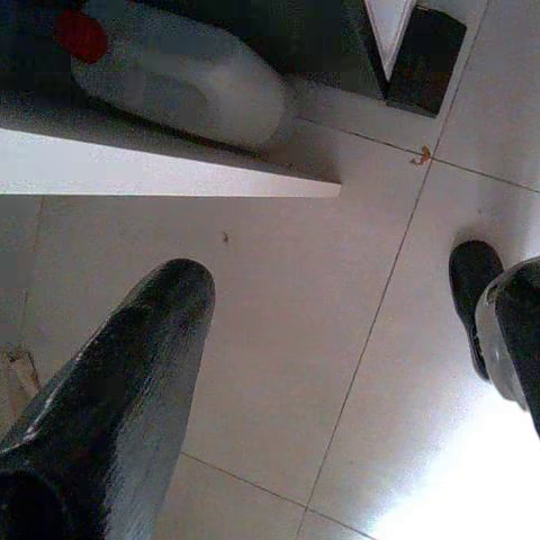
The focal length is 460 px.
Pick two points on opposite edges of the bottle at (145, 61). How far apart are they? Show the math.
True size ≈ 27.9 cm
Opposite edges: (54, 33), (294, 109)
Size in pixels = √((294 - 54)² + (109 - 33)²) = 252 px
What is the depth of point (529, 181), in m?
0.600
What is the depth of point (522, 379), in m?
0.093
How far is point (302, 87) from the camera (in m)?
0.633
